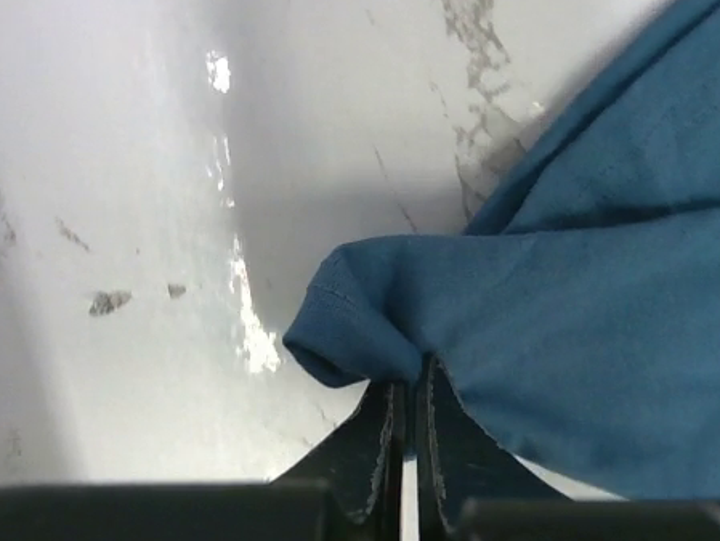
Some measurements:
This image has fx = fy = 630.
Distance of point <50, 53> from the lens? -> 12.8 centimeters
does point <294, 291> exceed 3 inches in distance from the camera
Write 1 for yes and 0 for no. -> 1
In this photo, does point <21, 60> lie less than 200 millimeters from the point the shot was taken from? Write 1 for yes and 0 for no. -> 1
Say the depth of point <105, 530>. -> 3.3 centimeters
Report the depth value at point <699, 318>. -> 15.4 centimeters
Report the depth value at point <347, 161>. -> 14.0 centimeters
